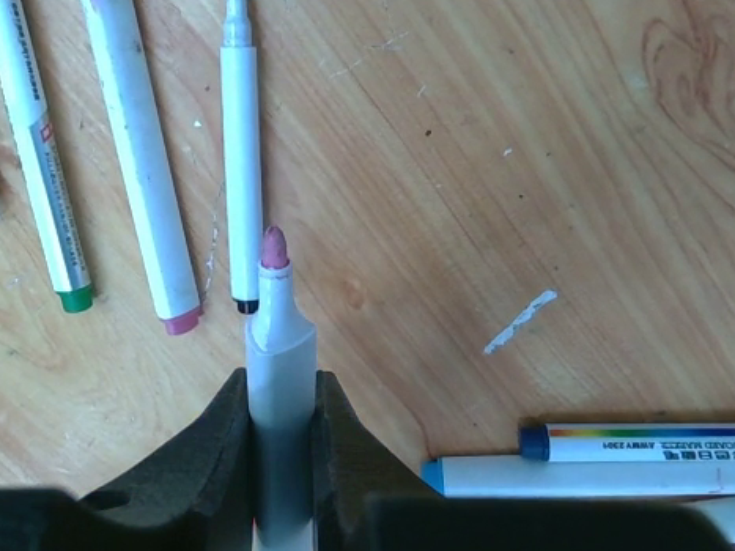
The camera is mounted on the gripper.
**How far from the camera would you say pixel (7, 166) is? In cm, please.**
17.1 centimetres

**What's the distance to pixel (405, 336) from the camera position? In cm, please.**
18.1 centimetres

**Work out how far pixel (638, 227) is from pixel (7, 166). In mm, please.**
176 millimetres

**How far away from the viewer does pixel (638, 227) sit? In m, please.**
0.166 metres

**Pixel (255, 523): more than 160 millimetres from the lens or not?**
No

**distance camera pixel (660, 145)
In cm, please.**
15.8 centimetres

